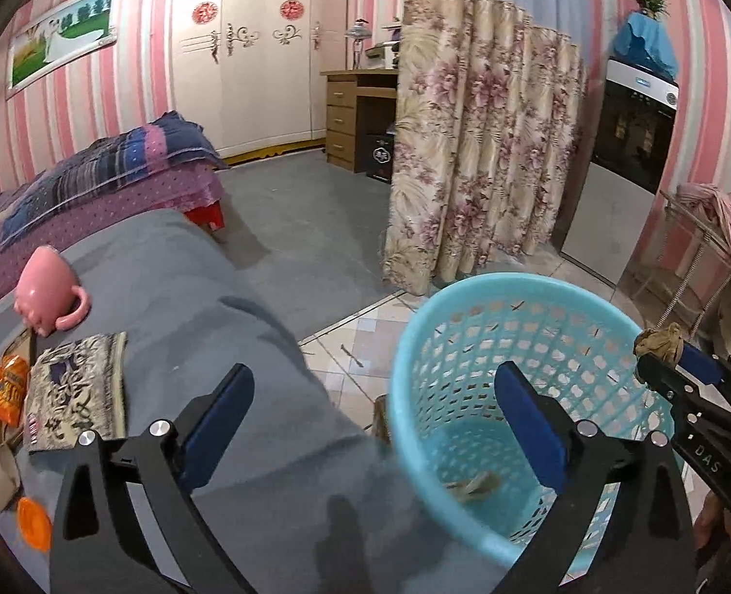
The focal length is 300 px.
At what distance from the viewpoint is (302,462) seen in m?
0.14

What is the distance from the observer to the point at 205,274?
0.819 feet

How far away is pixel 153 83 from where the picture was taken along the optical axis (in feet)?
5.42

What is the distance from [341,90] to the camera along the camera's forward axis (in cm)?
166.5

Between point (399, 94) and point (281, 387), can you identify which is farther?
point (399, 94)

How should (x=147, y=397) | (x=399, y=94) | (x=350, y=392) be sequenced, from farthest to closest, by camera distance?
(x=350, y=392), (x=399, y=94), (x=147, y=397)

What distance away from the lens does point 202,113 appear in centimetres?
173.8

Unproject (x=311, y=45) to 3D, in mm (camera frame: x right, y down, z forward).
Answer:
(-483, -2149, 1871)

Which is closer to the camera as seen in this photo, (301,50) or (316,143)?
(301,50)

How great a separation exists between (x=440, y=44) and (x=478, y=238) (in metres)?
0.60

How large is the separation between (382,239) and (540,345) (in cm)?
104.2

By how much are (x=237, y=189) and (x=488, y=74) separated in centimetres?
163.1

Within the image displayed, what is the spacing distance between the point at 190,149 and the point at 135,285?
88.9 cm

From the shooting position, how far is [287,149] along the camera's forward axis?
2375mm

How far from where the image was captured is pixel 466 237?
917 mm

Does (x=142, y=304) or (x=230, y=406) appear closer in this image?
(x=230, y=406)

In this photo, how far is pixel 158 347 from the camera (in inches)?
7.04

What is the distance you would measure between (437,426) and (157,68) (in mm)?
3201

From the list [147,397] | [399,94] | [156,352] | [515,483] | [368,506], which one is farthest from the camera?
[399,94]

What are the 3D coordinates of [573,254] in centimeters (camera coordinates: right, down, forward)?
(99.0, -19.4, 116.8)

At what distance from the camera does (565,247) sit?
3.906 feet

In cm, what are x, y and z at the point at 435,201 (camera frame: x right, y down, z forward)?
(17.5, -23.9, 70.9)

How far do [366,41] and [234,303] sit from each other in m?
2.54
